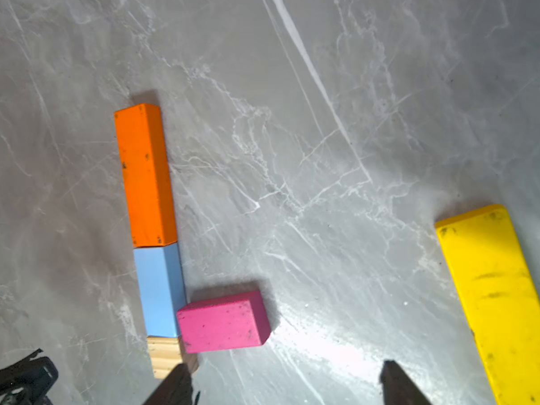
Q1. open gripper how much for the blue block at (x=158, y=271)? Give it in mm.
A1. 32 millimetres.

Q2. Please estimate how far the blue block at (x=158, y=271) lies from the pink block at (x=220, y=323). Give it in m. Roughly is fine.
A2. 0.06 metres.

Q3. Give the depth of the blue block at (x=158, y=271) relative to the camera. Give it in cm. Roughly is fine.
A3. 21 centimetres.

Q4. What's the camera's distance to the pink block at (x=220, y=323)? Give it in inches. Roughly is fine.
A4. 8 inches.

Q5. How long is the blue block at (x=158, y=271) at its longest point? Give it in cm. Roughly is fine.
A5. 6 centimetres.

